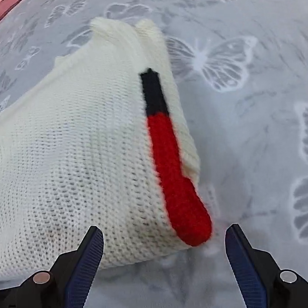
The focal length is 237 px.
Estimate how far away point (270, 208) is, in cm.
15.7
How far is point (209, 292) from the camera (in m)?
0.15
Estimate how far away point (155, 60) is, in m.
0.19
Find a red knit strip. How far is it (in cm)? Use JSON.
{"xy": [178, 179], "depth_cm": 13.4}
